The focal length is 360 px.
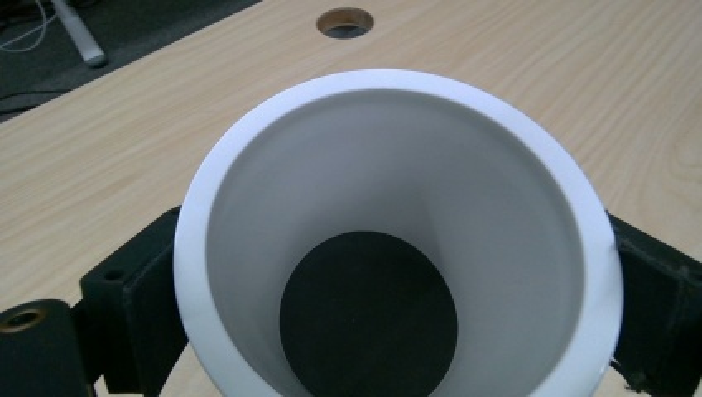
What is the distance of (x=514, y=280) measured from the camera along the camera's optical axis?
86 mm

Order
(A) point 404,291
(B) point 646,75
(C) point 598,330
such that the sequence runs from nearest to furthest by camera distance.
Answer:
(C) point 598,330 → (A) point 404,291 → (B) point 646,75

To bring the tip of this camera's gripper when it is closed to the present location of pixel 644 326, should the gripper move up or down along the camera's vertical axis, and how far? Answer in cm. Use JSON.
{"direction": "down", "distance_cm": 1.7}

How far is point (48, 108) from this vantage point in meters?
0.260

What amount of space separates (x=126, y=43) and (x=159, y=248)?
1.608m

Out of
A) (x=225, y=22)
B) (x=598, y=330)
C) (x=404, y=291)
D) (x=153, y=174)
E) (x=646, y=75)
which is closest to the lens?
(x=598, y=330)

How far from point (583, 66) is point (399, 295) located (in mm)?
253

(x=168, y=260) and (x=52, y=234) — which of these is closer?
(x=168, y=260)

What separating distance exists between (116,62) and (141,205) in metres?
1.366

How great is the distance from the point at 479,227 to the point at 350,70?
0.207 meters

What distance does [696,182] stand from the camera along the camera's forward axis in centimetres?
20.6

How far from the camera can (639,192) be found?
203 mm

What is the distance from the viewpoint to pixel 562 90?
0.826 feet

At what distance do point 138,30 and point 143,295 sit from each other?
167.1cm

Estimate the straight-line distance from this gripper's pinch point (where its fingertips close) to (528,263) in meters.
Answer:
0.044

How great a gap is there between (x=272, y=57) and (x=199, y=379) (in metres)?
0.229

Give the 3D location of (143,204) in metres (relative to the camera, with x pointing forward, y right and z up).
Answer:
(0.210, -0.121, -0.004)

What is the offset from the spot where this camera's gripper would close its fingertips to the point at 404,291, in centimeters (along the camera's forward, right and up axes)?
(0.6, 0.8, -2.4)

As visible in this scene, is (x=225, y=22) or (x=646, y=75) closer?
(x=646, y=75)

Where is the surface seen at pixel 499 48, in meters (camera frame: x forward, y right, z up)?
(0.280, 0.118, 0.117)

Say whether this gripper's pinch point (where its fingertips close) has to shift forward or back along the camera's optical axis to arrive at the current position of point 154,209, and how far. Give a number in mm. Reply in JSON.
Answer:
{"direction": "forward", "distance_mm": 95}

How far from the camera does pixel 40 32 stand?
4.556ft

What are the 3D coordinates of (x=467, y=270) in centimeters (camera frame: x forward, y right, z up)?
(10.3, 3.4, -2.1)

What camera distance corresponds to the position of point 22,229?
0.203m

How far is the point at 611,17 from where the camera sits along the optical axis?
0.301m

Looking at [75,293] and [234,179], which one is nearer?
[234,179]

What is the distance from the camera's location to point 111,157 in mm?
231
